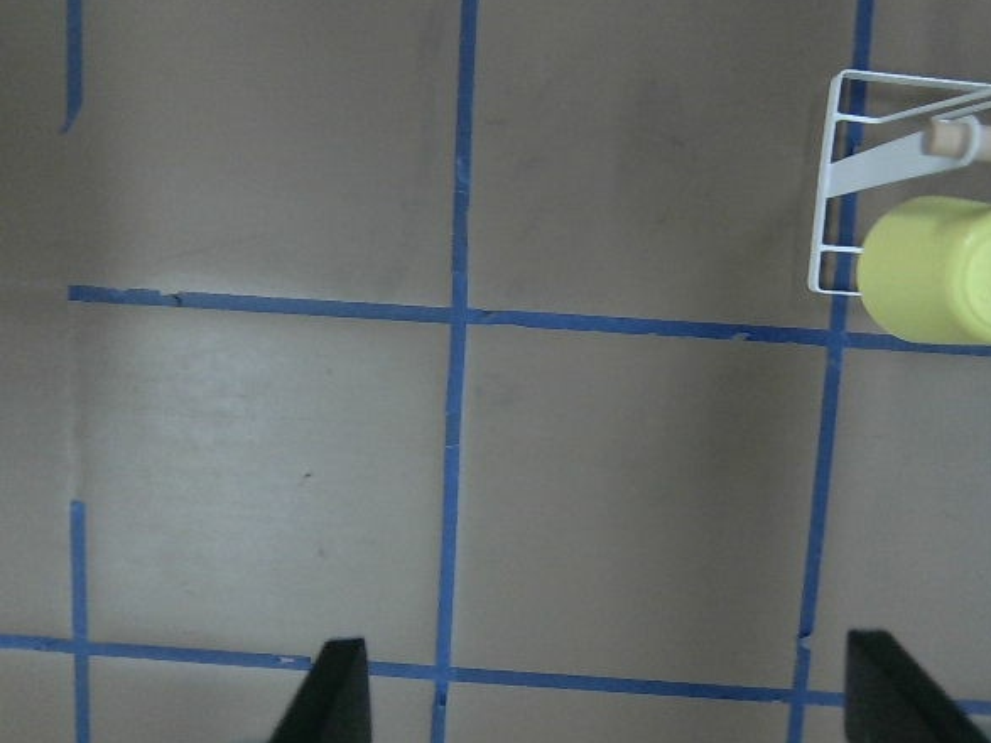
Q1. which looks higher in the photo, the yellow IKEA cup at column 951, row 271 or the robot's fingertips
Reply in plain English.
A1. The yellow IKEA cup at column 951, row 271 is higher in the photo.

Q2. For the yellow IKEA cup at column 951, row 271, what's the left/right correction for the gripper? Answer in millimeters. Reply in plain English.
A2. The lateral move that lines the hand up with the yellow IKEA cup at column 951, row 271 is 162 millimeters to the right.

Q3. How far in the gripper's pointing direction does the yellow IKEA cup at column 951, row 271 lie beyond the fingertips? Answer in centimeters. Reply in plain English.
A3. The approach depth from the fingertips to the yellow IKEA cup at column 951, row 271 is about 18.7 centimeters.

